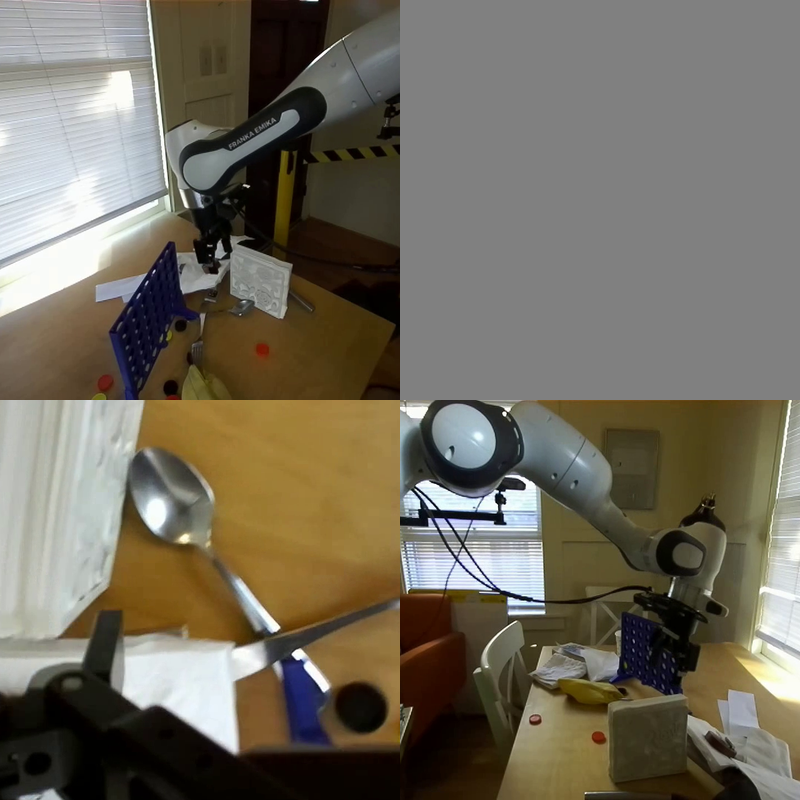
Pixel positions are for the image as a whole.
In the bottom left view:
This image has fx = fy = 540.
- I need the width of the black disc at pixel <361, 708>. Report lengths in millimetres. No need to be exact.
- 32 millimetres
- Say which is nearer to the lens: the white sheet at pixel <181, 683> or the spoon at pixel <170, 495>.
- The white sheet
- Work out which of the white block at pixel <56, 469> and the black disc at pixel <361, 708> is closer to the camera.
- The white block
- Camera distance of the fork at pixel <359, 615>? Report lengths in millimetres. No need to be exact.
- 336 millimetres
